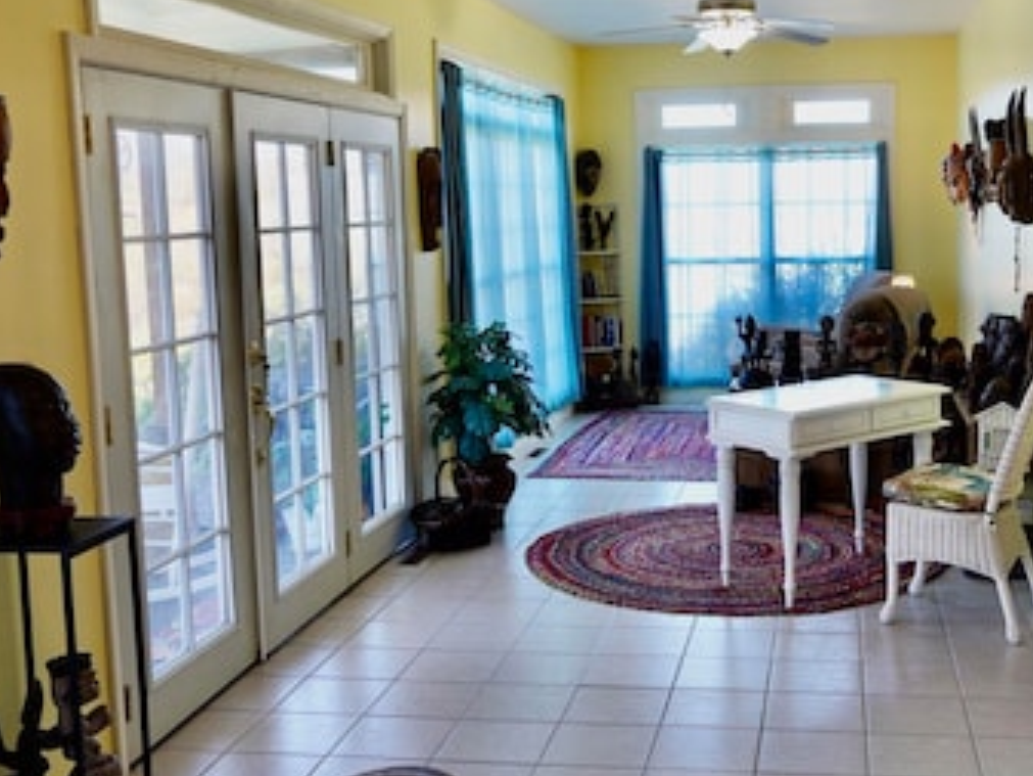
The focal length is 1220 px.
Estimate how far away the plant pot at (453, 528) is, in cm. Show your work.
Opposite edges: (412, 529), (496, 523)
Physical span ≈ 37.7 cm
Span in pixels = sqrt((496 - 412)^2 + (529 - 523)^2) = 84 px
Depth = focal length * physical span / span in pixels = 1220 * 37.7 / 84 = 547.5 cm
